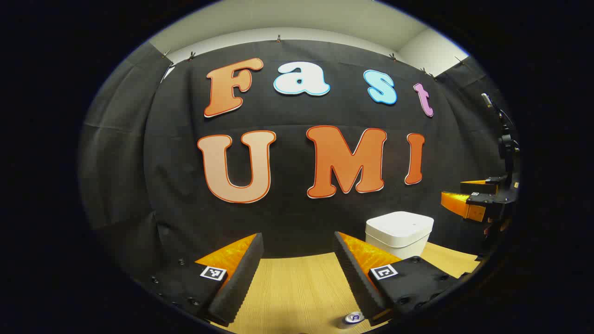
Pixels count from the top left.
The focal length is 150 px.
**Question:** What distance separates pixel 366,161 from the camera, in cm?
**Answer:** The distance from the camera to pixel 366,161 is 53.9 cm.

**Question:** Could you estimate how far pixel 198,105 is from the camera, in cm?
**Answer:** From the lens, pixel 198,105 is about 49.3 cm away.

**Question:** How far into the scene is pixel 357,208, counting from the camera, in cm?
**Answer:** The picture puts pixel 357,208 at a depth of 55.9 cm.

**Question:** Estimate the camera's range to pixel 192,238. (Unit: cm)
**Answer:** Pixel 192,238 is at a depth of 47.5 cm.

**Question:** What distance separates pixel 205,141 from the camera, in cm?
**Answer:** As far as I can tell, pixel 205,141 is 50.5 cm from the camera.

